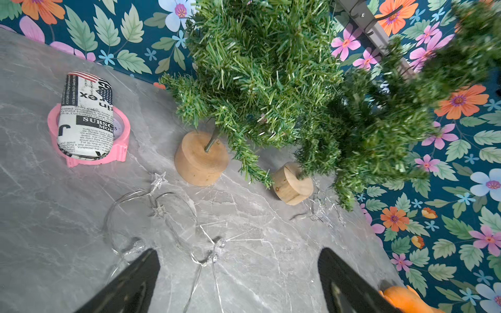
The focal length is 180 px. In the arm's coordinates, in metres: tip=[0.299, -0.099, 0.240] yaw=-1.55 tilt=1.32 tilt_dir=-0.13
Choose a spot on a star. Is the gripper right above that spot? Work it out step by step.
Star: at (160, 179)
Where the gripper would land: (152, 312)
Gap right in the image ≈ -0.052 m (measured in the arm's xy plane; from this camera angle, the point appears right of the landing spot)
Gap up in the image ≈ 0.179 m
Image right, in the arm's axes = (cos(yaw), sin(yaw)) = (cos(-1.55), sin(-1.55)) = (0.021, -1.000)
Image up, in the arm's axes = (-sin(yaw), cos(yaw)) = (1.000, 0.021)
Move = gap right × image right + gap up × image up = -0.052 × (0.021, -1.000) + 0.179 × (1.000, 0.021) = (0.178, 0.056) m
Target = tip + move = (0.299, -0.099) + (0.178, 0.056) = (0.477, -0.043) m
Length of the move = √(0.178² + 0.056²) = 0.187 m
Lined up (within 0.02 m)? 0.187 ≥ 0.02, so no
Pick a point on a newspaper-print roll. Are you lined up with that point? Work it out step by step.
Newspaper-print roll: at (86, 116)
Where the gripper would land: (152, 312)
Gap right in the image ≈ -0.175 m
Gap up in the image ≈ 0.184 m
Image right, in the arm's axes = (cos(yaw), sin(yaw)) = (cos(-1.55), sin(-1.55)) = (0.021, -1.000)
Image up, in the arm's axes = (-sin(yaw), cos(yaw)) = (1.000, 0.021)
Move = gap right × image right + gap up × image up = -0.175 × (0.021, -1.000) + 0.184 × (1.000, 0.021) = (0.180, 0.179) m
Target = tip + move = (0.299, -0.099) + (0.180, 0.179) = (0.479, 0.080) m
Length of the move = √(0.180² + 0.179²) = 0.254 m
Lined up (within 0.02 m)? 0.254 ≥ 0.02, so no
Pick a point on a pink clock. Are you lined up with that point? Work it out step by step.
Pink clock: at (117, 154)
Where the gripper would land: (152, 312)
Gap right in the image ≈ -0.132 m
Gap up in the image ≈ 0.190 m
Image right, in the arm's axes = (cos(yaw), sin(yaw)) = (cos(-1.55), sin(-1.55)) = (0.021, -1.000)
Image up, in the arm's axes = (-sin(yaw), cos(yaw)) = (1.000, 0.021)
Move = gap right × image right + gap up × image up = -0.132 × (0.021, -1.000) + 0.190 × (1.000, 0.021) = (0.187, 0.136) m
Target = tip + move = (0.299, -0.099) + (0.187, 0.136) = (0.486, 0.037) m
Length of the move = √(0.187² + 0.136²) = 0.231 m
Lined up (within 0.02 m)? 0.231 ≥ 0.02, so no
